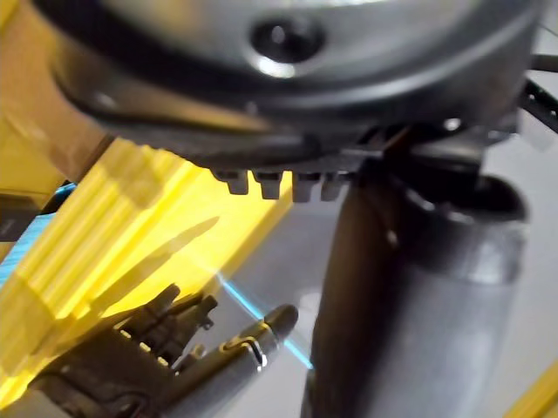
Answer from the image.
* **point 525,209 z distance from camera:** 2 inches
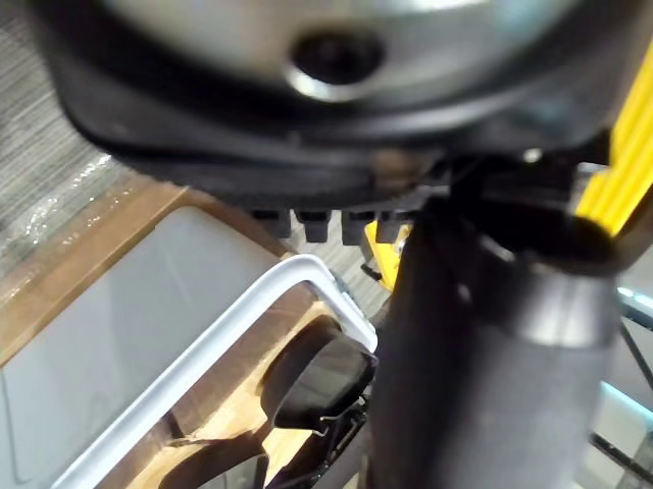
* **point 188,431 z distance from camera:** 15 inches
